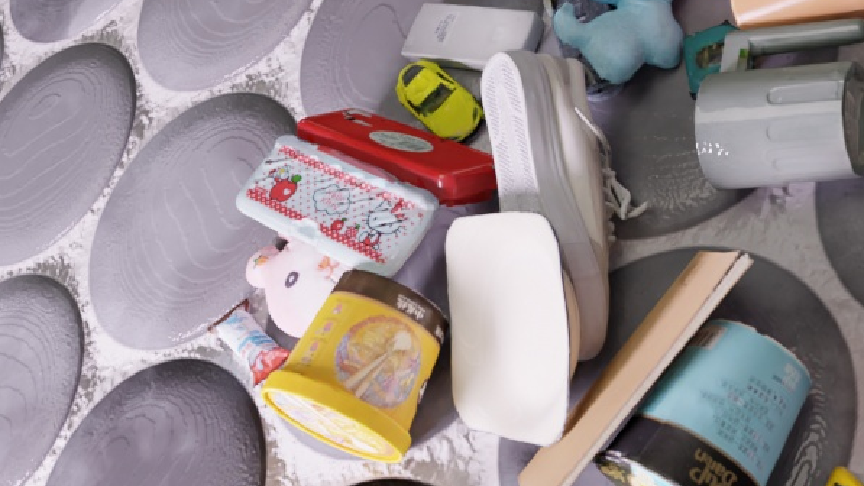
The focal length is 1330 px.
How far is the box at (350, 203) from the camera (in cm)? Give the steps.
Opposite edges: (297, 123), (494, 194)
True size ≈ 17.1 cm
Size in pixels = √((494 − 297)² + (194 − 123)²) = 209 px
Depth = focal length × true size ÷ size in pixels = 1330 × 17.1 ÷ 209 = 108.8 cm
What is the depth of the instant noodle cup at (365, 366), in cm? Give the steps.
Opposite edges: (404, 285), (319, 440)
True size ≈ 13.4 cm
Size in pixels = √((404 − 319)² + (440 − 285)²) = 177 px
Depth = focal length × true size ÷ size in pixels = 1330 × 13.4 ÷ 177 = 100.7 cm
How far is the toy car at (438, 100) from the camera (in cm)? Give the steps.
Opposite edges: (400, 70), (475, 132)
True size ≈ 8.4 cm
Size in pixels = √((475 − 400)² + (132 − 70)²) = 97 px
Depth = focal length × true size ÷ size in pixels = 1330 × 8.4 ÷ 97 = 115.2 cm
